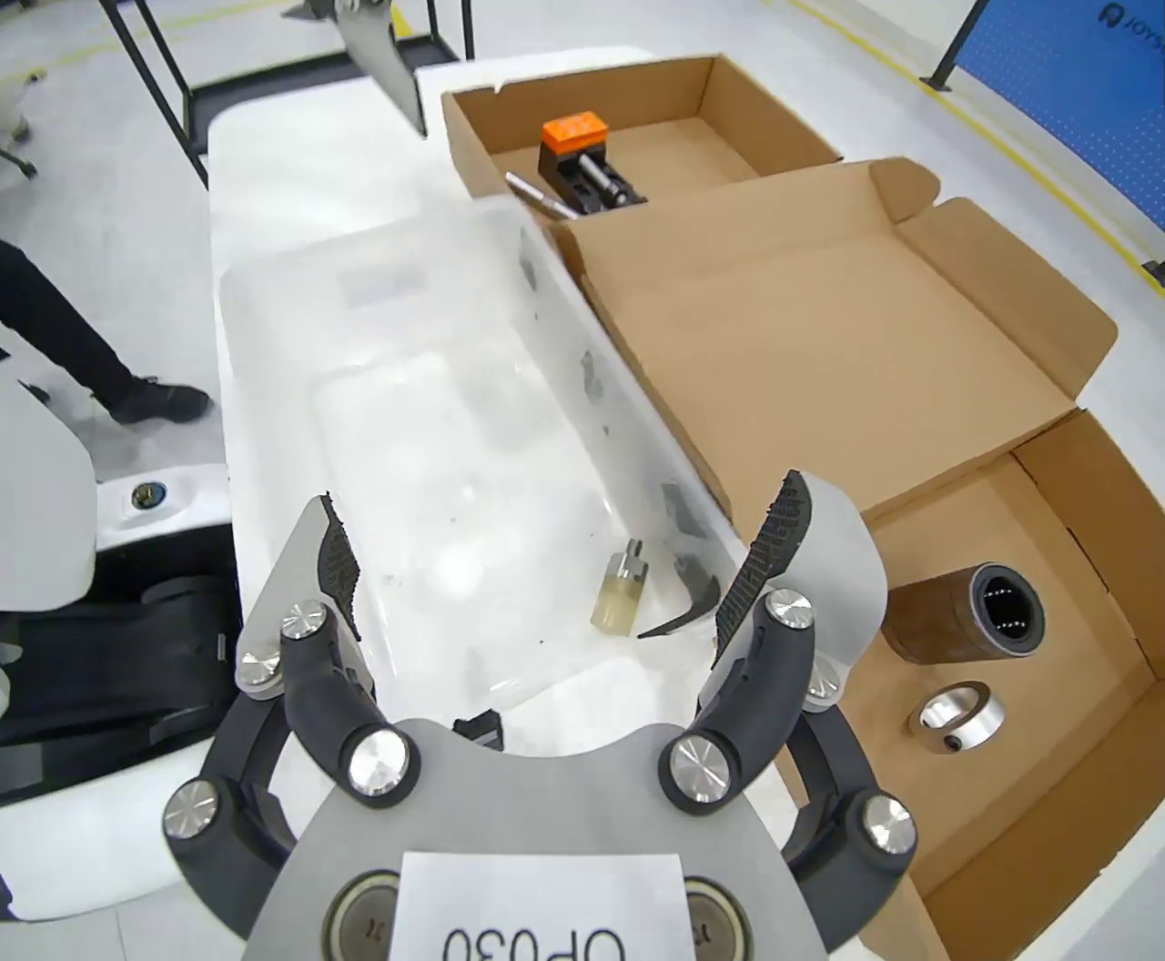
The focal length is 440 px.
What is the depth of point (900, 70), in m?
2.030
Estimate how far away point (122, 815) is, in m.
0.463
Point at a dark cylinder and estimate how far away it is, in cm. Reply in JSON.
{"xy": [975, 608], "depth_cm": 21.5}
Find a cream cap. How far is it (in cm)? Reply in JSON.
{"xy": [621, 592], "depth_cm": 26.2}
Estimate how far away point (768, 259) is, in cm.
34.4
